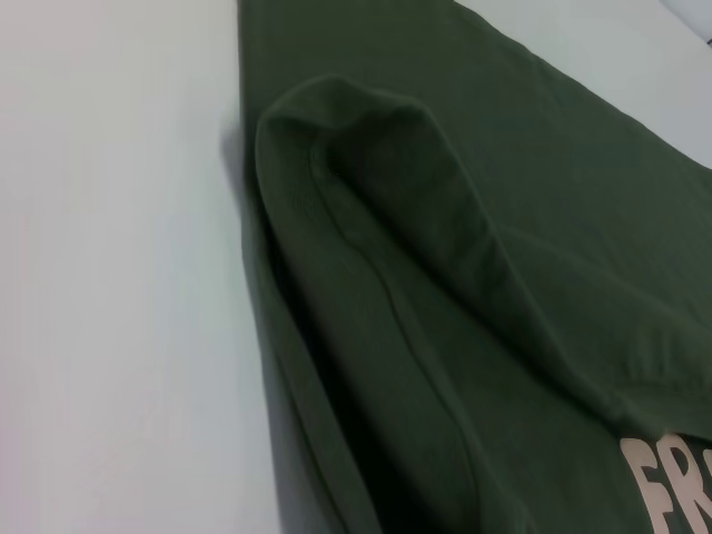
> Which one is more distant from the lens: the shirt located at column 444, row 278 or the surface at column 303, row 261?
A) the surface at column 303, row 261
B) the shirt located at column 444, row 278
B)
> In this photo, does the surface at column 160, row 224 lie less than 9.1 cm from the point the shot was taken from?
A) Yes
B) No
B)
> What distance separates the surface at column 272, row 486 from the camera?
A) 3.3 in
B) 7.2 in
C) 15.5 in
B)
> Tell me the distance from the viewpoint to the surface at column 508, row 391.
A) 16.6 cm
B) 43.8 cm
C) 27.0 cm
C)
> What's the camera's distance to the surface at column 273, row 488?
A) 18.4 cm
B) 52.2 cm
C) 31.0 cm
A)
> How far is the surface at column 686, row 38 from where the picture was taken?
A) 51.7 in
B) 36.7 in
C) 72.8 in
B)
